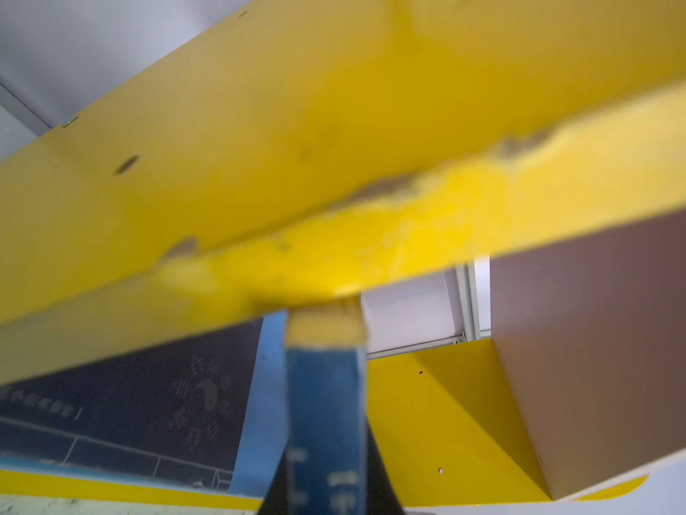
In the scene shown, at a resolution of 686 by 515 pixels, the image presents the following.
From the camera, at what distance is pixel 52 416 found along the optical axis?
124 millimetres

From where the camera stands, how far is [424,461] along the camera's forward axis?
1.397 ft

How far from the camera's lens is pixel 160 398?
172 mm

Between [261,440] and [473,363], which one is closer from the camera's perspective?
[261,440]

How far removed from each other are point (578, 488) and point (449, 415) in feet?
0.674

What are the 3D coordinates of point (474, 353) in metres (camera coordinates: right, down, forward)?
(0.214, 0.147, 0.482)

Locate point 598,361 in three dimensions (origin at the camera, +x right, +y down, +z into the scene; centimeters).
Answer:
(13.5, 5.1, 15.8)

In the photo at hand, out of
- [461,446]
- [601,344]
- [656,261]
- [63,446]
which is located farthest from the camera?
[461,446]

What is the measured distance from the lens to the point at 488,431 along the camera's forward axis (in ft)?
1.369

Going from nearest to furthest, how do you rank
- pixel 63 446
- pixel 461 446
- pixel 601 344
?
pixel 63 446 → pixel 601 344 → pixel 461 446

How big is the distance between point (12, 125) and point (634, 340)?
47.7cm

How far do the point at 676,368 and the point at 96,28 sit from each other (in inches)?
17.13

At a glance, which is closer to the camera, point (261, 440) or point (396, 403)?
point (261, 440)

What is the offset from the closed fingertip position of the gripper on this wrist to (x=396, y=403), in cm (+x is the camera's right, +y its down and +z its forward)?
(9.2, 17.5, 39.0)

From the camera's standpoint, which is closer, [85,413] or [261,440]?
[85,413]

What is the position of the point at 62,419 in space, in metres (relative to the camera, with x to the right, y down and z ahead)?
(-0.127, 0.068, 0.127)

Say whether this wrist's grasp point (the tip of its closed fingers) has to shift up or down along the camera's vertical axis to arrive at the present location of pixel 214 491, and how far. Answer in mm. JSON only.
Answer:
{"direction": "down", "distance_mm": 98}

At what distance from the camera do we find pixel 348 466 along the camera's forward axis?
0.053m

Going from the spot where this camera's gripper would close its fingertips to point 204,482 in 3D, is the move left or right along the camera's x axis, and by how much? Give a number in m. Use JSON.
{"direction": "left", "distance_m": 0.086}

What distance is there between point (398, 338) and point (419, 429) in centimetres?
25.8

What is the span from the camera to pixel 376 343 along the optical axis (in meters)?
0.716

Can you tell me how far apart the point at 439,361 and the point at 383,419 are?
129 millimetres

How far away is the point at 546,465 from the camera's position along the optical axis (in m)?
0.345

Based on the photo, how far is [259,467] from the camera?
249 mm

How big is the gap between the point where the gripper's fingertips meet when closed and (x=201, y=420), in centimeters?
14.8

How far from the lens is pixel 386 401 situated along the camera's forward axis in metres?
0.492

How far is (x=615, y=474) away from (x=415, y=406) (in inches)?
12.42
